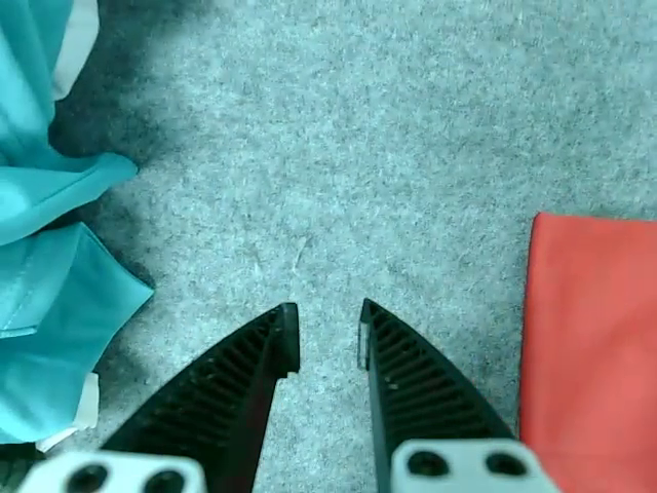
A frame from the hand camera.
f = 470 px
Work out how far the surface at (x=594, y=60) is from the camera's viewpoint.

21.2 cm.

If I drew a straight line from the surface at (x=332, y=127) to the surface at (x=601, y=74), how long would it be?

12.5 cm.

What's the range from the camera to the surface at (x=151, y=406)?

8.9 cm.

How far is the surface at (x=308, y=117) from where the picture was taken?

21.2 cm.

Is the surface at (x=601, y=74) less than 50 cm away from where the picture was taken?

Yes.

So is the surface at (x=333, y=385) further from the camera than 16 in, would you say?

No.

